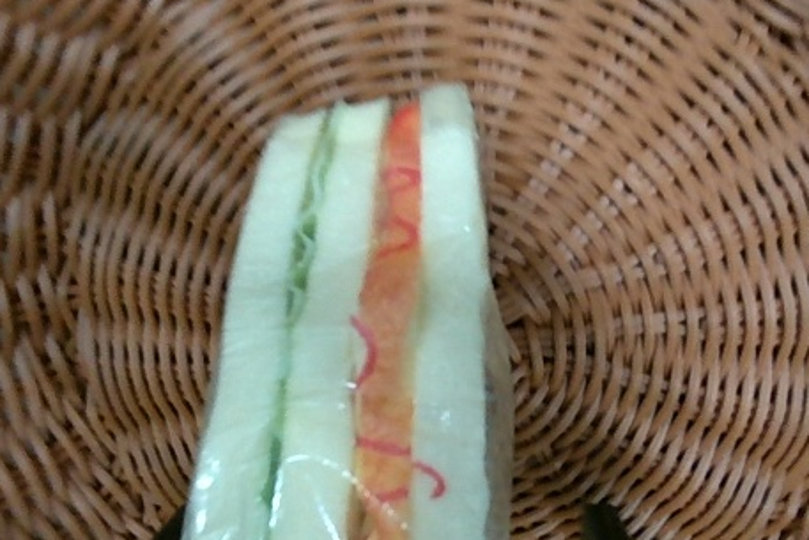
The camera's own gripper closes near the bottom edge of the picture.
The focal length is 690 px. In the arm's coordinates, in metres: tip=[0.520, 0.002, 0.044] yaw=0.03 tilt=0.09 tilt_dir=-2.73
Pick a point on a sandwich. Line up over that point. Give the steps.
Sandwich: pixel (354, 452)
Where the gripper would land: (421, 465)
Gap right in the image ≈ 0.001 m
Gap up in the image ≈ 0.039 m
Image right, in the arm's axes = (cos(yaw), sin(yaw)) = (cos(0.03), sin(0.03)) = (1.000, 0.030)
Image up, in the arm's axes = (-sin(yaw), cos(yaw)) = (-0.030, 1.000)
Move = gap right × image right + gap up × image up = 0.001 × (1.000, 0.030) + 0.039 × (-0.030, 1.000) = (0.000, 0.039) m
Target = tip + move = (0.520, 0.002) + (0.000, 0.039) = (0.520, 0.041) m
Length of the move = √(0.000² + 0.039²) = 0.039 m
Lined up to begin with (within 0.02 m)? 0.039 ≥ 0.02, so no
